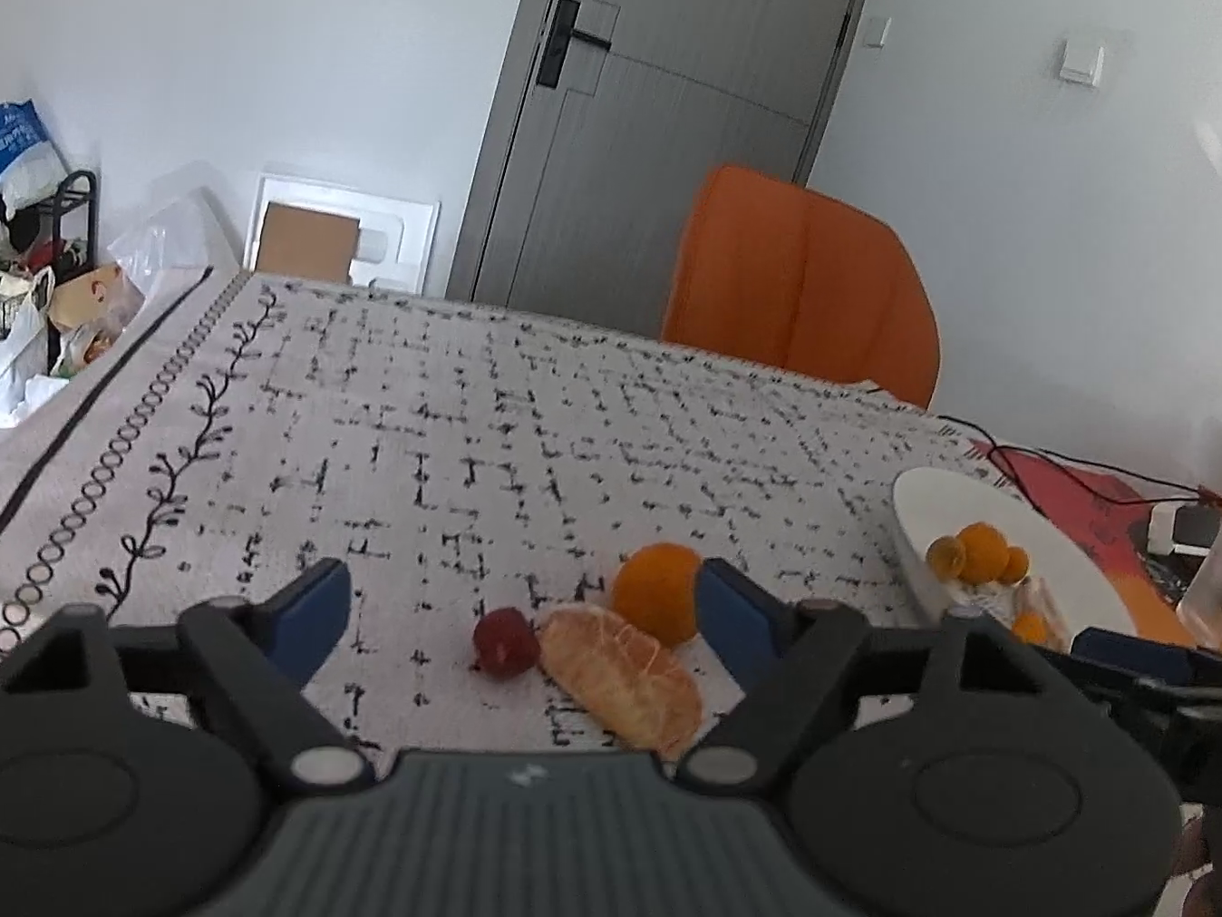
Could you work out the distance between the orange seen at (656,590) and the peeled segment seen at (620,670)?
About 3.9 centimeters.
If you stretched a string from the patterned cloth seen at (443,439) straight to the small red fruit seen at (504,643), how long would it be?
About 14.6 centimeters.
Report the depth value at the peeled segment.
About 21.8 centimeters.
